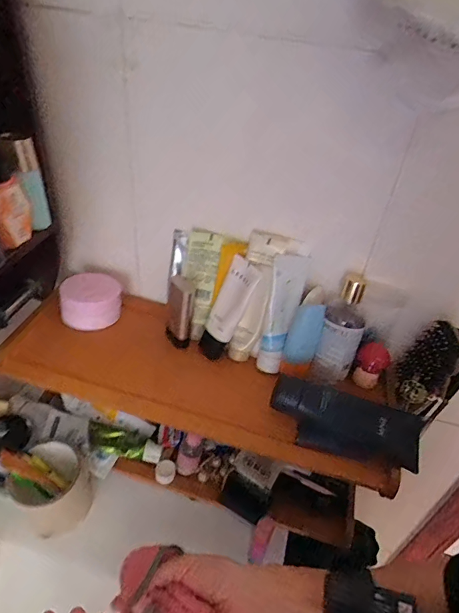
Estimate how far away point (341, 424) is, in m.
0.450
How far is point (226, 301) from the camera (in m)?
0.519
